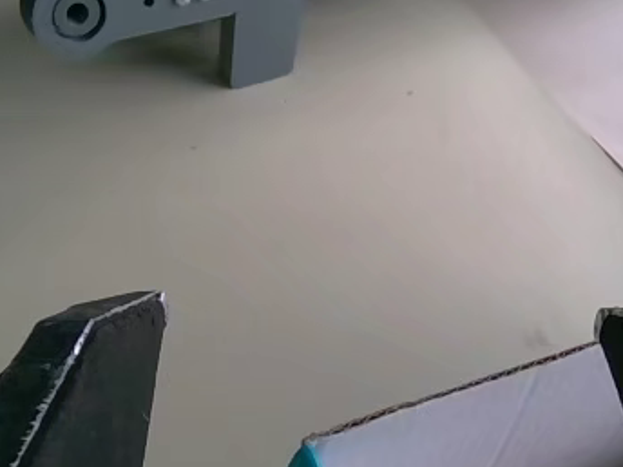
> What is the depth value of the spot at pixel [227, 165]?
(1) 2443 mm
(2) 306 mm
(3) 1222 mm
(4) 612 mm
2
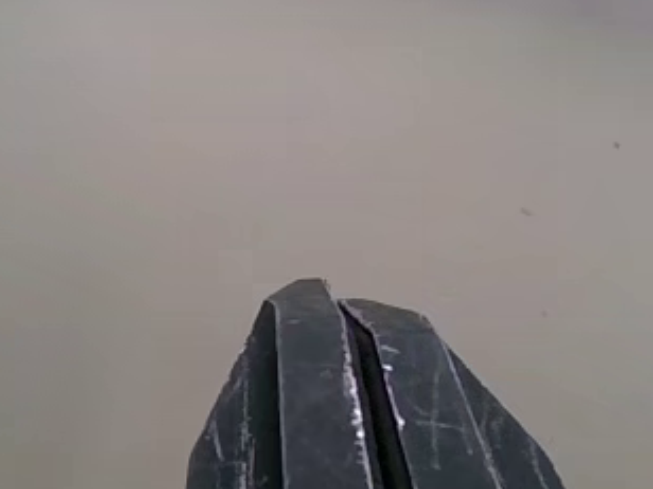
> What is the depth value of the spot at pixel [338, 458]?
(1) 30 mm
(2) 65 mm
2
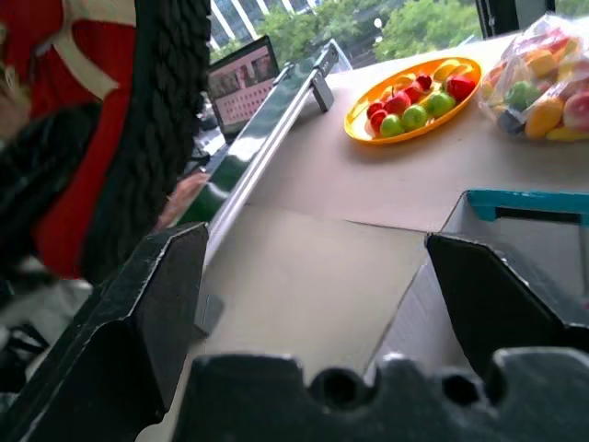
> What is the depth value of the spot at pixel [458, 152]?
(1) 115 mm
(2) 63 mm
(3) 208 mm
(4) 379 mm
4
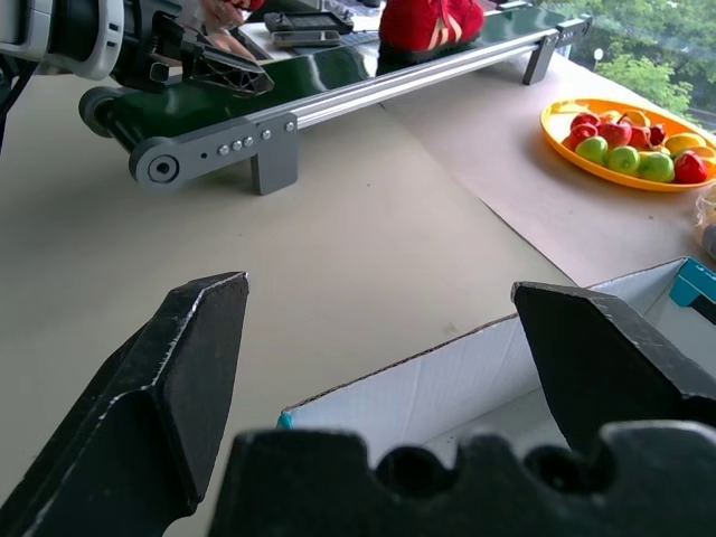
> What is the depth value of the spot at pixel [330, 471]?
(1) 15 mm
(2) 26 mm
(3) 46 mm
3
